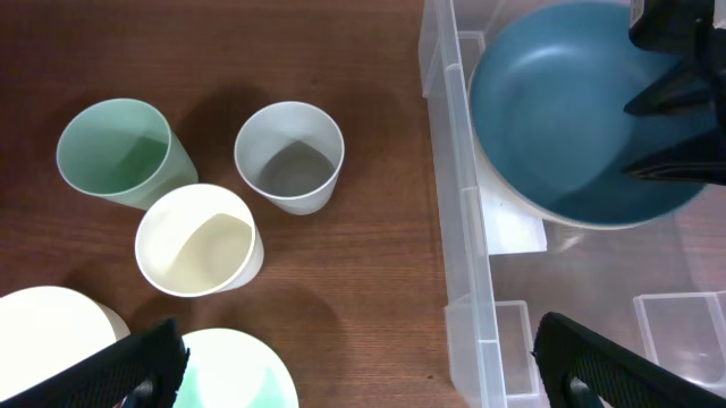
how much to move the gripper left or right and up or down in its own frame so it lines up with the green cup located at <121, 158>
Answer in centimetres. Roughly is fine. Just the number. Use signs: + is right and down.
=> (-20, 3)
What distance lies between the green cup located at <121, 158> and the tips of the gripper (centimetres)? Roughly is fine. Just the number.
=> 30
